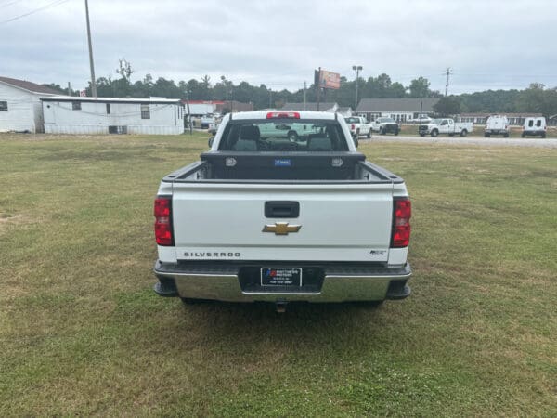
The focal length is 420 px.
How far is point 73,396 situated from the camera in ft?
9.25

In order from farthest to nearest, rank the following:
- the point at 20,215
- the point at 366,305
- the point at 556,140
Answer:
the point at 556,140 > the point at 20,215 > the point at 366,305

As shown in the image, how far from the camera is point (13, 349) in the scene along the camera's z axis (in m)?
3.34

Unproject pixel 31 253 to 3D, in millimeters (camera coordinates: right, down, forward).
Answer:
(-3255, 580, 5504)

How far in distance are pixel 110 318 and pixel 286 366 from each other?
1.76 meters

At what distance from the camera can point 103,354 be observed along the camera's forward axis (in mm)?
3285

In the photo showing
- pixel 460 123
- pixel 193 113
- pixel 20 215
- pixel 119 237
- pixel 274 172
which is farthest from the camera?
pixel 193 113

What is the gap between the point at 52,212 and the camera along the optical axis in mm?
7715

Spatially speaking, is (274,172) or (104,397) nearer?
(104,397)

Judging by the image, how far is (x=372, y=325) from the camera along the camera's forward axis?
12.4 feet

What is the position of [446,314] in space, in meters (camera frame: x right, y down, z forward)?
(1.59, 1.00, 3.98)

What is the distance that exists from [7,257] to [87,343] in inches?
108

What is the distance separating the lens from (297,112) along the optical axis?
5.06 metres

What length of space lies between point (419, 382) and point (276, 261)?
133 cm

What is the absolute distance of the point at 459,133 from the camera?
38.8m

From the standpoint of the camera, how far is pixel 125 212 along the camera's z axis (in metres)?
7.70

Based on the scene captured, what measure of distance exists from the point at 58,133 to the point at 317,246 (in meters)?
37.6

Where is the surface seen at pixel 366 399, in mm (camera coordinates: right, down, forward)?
(590, 1282, 2812)

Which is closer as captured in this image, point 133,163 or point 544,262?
point 544,262

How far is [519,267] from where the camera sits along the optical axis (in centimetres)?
511

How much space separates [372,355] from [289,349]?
665 millimetres

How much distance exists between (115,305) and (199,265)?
60.3 inches

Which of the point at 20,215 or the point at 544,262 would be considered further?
the point at 20,215
